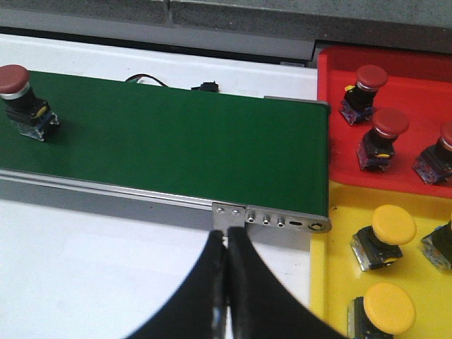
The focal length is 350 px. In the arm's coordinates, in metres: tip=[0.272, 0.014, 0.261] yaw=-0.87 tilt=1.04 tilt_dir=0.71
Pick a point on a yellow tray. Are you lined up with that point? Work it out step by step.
Yellow tray: at (332, 283)
Going straight down, the gripper lands: below the picture
Error right in the picture: about 0.096 m
Error up in the picture: about 0.078 m
Picture right, in the arm's axes = (cos(yaw), sin(yaw)) = (cos(-0.87), sin(-0.87)) = (0.645, -0.764)
Picture up, in the arm's axes = (-sin(yaw), cos(yaw)) = (0.764, 0.645)
Move = error right * picture right + error up * picture up = 0.096 * (0.645, -0.764) + 0.078 * (0.764, 0.645) = (0.122, -0.023) m
New position = tip + move = (0.272, 0.014) + (0.122, -0.023) = (0.394, -0.009) m
Length of the move = sqrt(0.122^2 + (-0.023)^2) = 0.124 m
Lined up (within 0.02 m)? 0.124 >= 0.02, so no
